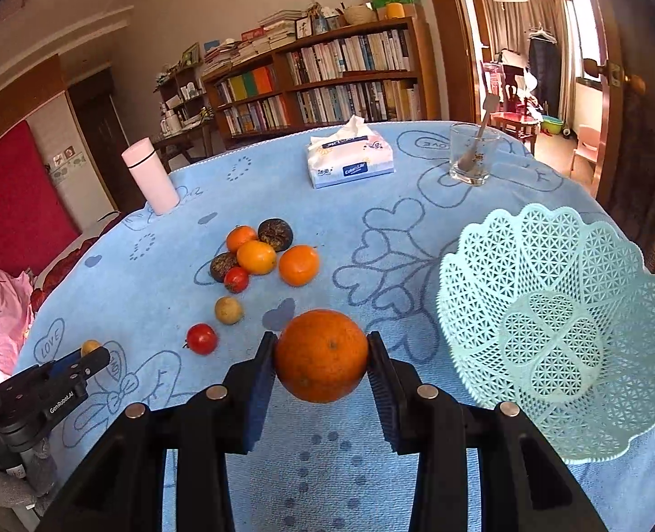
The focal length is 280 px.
Prompt: Please identify which of pixel [239, 495] and pixel [359, 37] is nearest the camera.
Response: Pixel [239, 495]

Prompt: Measure pixel [359, 37] to pixel [239, 495], straight line. Round it. Write numbers in words.
Response: One hundred fifty-two centimetres

Prompt: What's farther from the viewpoint: pixel [269, 495] or pixel [351, 150]?
Response: Pixel [351, 150]

